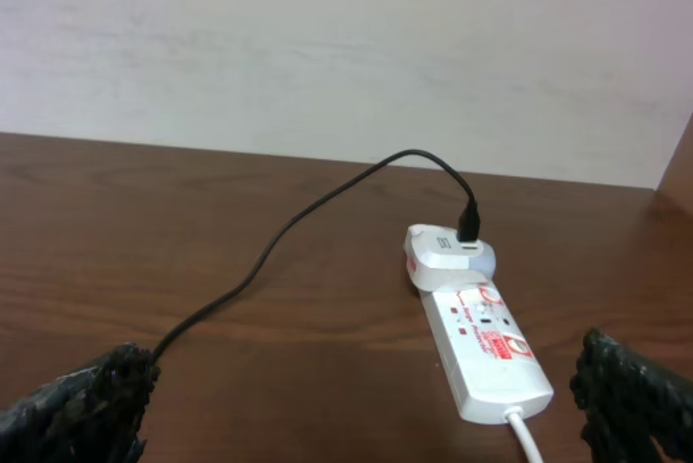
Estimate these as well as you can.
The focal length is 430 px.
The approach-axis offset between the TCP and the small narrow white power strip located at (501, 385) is thirteen centimetres.
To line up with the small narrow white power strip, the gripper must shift right.
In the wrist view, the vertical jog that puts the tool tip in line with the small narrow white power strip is fourteen centimetres down.
